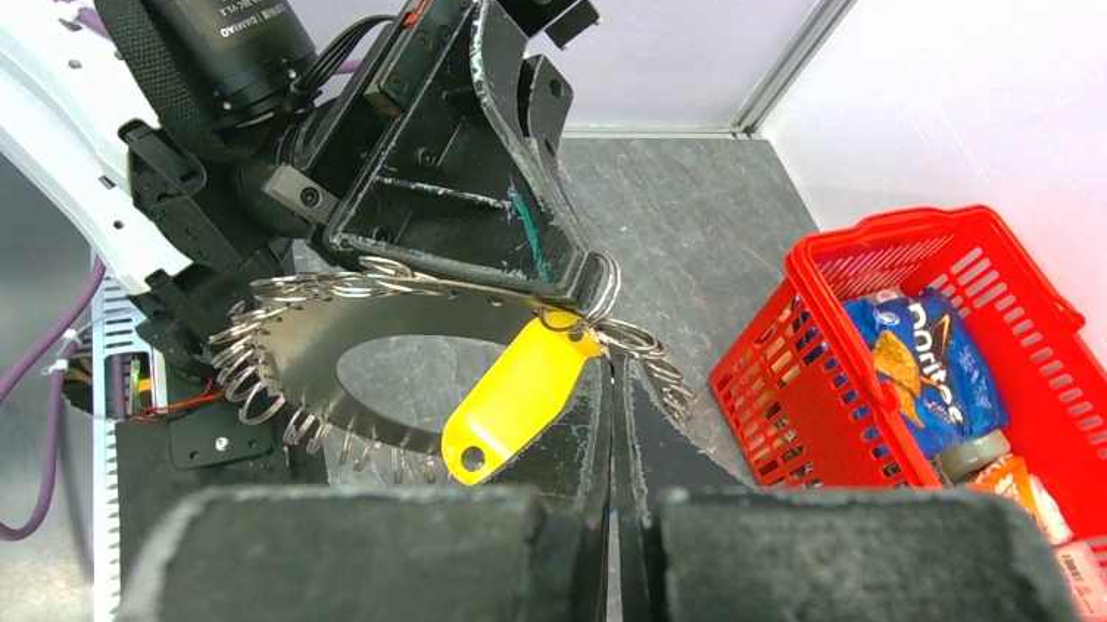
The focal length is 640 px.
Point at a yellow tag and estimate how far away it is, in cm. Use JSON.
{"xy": [508, 409], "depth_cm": 14.6}
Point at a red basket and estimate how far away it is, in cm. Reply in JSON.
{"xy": [817, 424], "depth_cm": 57.1}
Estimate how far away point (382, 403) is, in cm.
57.6
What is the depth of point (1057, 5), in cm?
65.0
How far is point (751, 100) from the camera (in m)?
1.010
